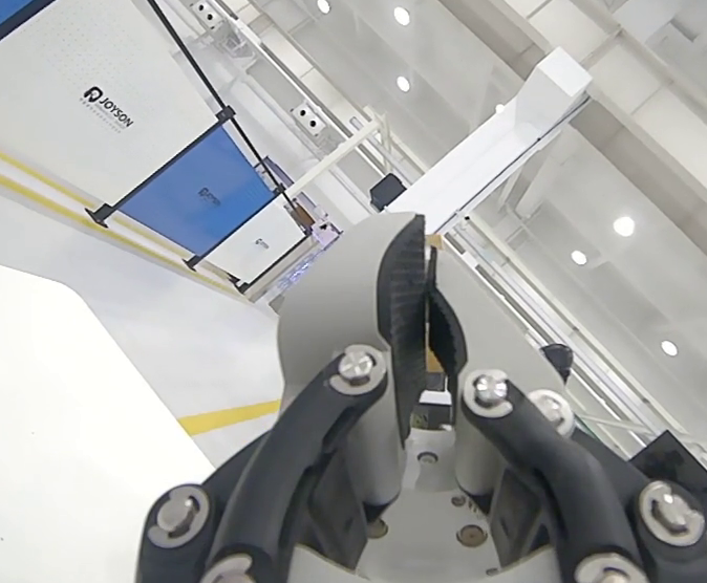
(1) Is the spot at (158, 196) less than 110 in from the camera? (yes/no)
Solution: no
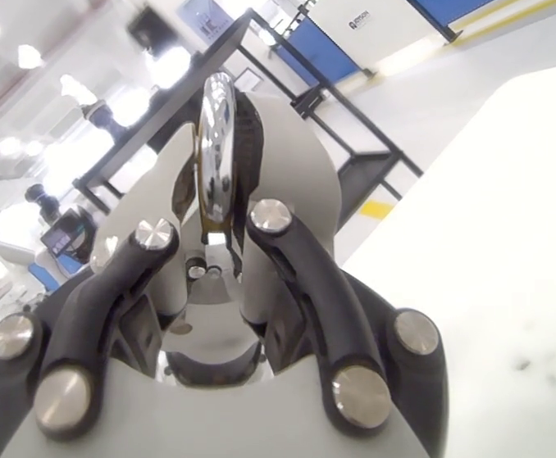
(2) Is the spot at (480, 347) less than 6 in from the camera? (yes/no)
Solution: no
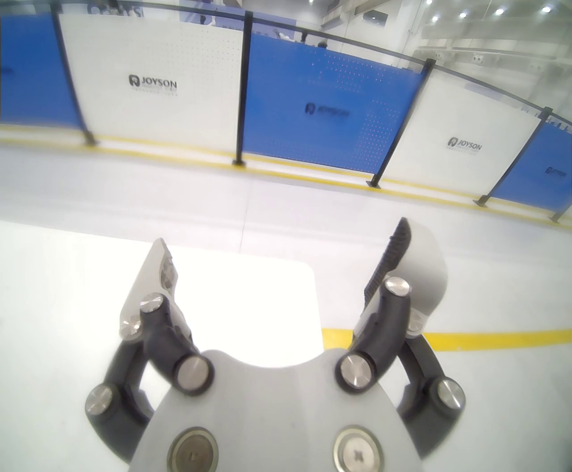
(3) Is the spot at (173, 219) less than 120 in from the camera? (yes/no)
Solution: yes
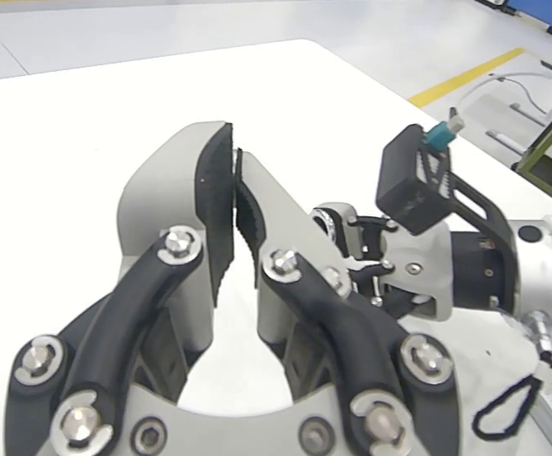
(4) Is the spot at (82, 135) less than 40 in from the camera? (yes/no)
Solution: yes
